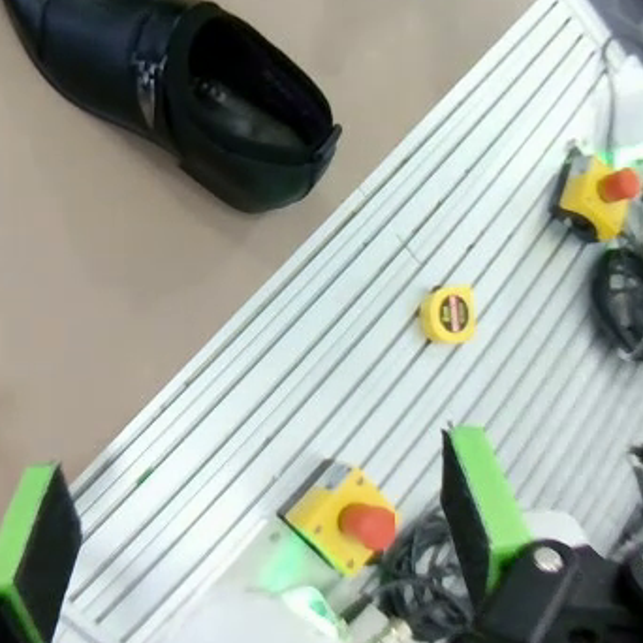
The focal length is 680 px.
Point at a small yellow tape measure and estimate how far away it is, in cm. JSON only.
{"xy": [450, 316], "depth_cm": 67.2}
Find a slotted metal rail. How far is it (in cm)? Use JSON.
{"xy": [395, 239], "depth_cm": 68.5}
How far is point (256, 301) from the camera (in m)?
0.622
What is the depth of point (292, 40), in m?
0.511
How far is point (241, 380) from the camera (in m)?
0.606
